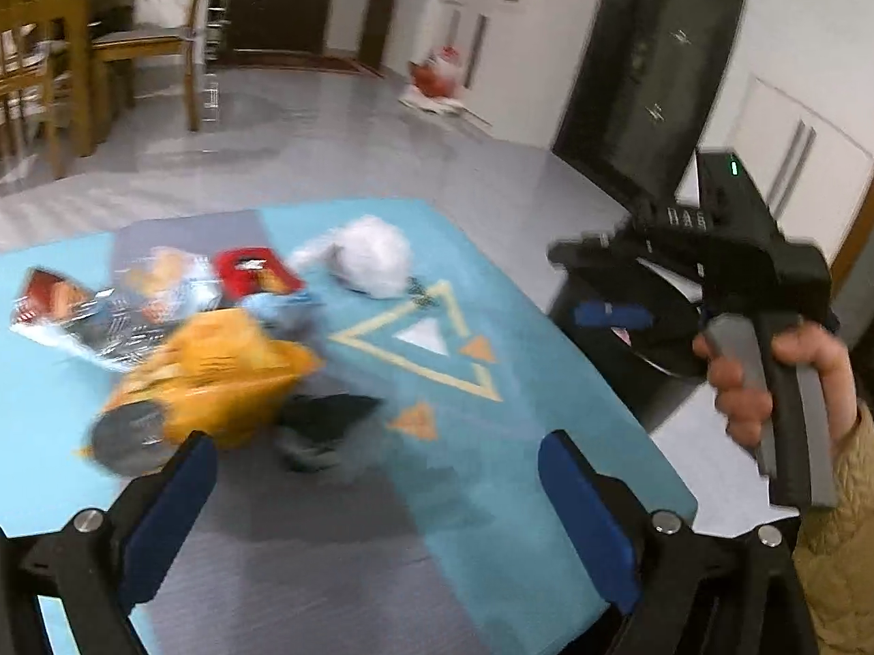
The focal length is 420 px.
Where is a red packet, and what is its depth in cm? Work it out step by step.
Position in the image: (253, 272)
Opposite edges: (217, 278), (287, 267)
Size in the image = √((287 - 217)² + (278 - 267)²) = 71 px
True size ≈ 5.5 cm
Depth = focal length × true size / size in the image = 420 × 5.5 / 71 = 32.5 cm
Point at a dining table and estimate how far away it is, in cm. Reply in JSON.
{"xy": [79, 52], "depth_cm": 94.0}
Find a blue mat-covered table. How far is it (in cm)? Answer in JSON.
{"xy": [461, 469], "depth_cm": 27.0}
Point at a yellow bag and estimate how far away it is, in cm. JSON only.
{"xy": [216, 380], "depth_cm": 20.2}
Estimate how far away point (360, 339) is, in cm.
34.8
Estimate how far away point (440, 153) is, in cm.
172.5
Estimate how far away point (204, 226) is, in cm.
42.3
